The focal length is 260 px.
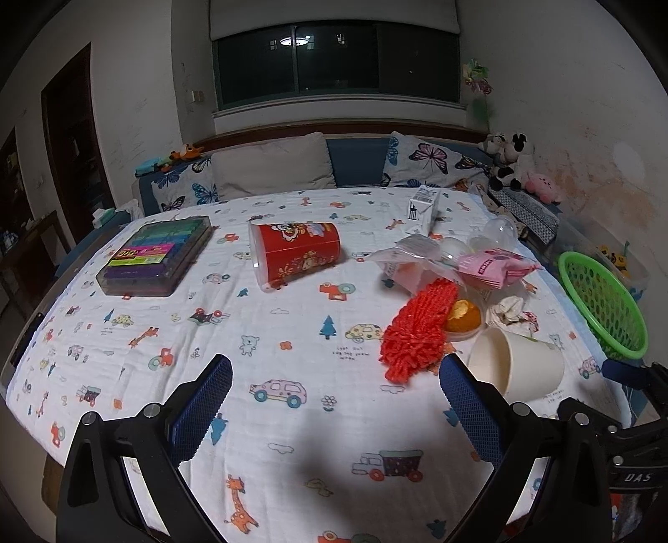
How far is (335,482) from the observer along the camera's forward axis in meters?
0.153

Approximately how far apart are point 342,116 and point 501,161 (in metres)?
1.194

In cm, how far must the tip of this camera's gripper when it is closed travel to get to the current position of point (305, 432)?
10.8

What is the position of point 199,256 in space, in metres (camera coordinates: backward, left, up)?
(-0.420, 0.243, 0.050)

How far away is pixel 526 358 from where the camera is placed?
0.505ft

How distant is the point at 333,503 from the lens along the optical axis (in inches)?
5.47

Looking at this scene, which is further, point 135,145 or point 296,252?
point 135,145

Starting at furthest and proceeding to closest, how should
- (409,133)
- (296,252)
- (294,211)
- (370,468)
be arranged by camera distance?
(409,133) → (294,211) → (296,252) → (370,468)

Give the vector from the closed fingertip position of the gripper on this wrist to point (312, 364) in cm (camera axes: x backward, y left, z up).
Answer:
(-11.2, 2.0, -4.3)

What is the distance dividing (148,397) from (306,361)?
180 millimetres

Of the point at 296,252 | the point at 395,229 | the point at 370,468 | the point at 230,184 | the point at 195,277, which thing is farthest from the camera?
the point at 230,184

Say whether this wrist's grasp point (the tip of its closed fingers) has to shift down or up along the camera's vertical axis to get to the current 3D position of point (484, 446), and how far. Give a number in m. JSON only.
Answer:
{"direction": "down", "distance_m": 0.018}

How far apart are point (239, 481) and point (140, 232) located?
518mm

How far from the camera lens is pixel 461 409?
0.083 meters

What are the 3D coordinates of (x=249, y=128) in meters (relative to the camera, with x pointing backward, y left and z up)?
(-1.612, 0.632, 1.175)

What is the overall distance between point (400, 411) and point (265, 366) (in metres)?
0.135

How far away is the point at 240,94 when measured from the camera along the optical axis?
1.601m

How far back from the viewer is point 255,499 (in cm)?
13.9

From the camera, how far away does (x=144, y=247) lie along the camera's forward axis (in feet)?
1.239

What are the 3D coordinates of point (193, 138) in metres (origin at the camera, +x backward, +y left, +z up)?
(-1.351, 0.944, 0.987)

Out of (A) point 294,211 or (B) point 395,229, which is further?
(A) point 294,211

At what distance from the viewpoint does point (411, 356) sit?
0.664 feet

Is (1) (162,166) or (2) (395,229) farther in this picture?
(1) (162,166)

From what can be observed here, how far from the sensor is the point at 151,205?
4.066 feet

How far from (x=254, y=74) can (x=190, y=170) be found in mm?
1165

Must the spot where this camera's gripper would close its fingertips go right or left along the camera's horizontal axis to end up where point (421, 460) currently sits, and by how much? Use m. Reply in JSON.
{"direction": "right", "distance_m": 0.070}

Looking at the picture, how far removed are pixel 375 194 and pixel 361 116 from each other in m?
1.509
